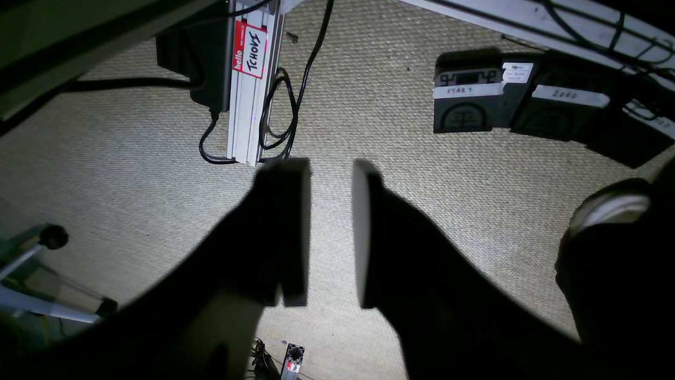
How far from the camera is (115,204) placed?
943 millimetres

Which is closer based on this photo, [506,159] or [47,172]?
[506,159]

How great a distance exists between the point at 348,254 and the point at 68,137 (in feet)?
2.461

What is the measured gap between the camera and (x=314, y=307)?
3.506 ft

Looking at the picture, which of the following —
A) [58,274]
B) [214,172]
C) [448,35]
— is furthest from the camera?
[58,274]

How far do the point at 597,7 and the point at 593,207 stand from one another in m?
0.356

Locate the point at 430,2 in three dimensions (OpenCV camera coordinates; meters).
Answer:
(0.116, -0.234, 0.439)

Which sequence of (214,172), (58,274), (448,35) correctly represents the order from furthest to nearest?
(58,274) > (214,172) > (448,35)

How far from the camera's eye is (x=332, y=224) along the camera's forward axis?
815 millimetres

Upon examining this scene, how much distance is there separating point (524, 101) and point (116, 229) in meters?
1.108

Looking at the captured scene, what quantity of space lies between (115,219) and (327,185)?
69.0cm

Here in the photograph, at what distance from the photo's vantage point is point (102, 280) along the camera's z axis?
1.233 metres

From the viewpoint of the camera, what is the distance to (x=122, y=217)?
0.974 meters

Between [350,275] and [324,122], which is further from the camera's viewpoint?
[350,275]

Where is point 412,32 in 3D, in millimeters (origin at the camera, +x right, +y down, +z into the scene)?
(112, -235, 523)

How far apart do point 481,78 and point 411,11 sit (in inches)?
5.50

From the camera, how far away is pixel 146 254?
1076mm

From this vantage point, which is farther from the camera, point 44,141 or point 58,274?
point 58,274

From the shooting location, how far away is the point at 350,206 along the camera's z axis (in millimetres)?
769

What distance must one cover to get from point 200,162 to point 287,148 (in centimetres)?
24.2

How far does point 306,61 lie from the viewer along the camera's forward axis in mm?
576

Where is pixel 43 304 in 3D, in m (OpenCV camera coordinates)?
(-1.096, 0.426, 1.212)

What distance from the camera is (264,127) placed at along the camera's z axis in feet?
2.031
